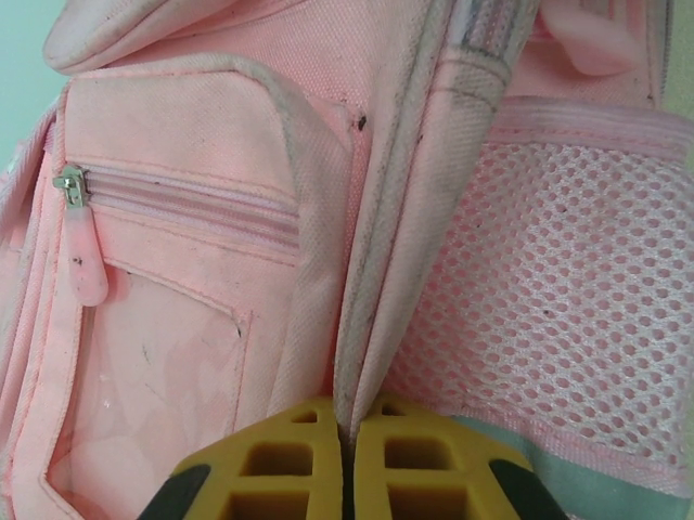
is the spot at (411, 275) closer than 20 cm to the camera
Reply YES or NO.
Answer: YES
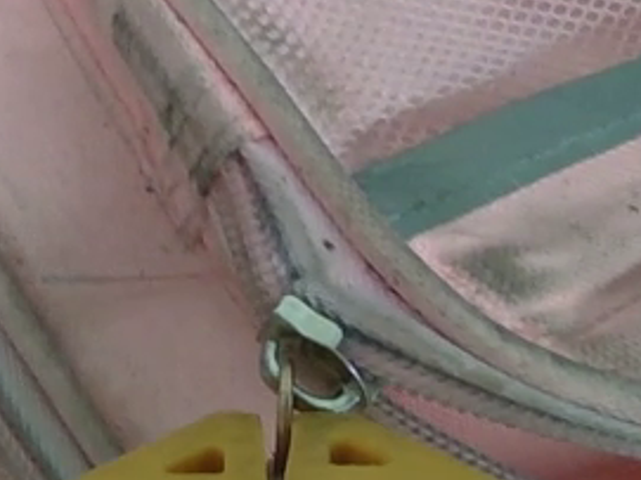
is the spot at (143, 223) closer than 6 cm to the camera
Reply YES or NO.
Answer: NO
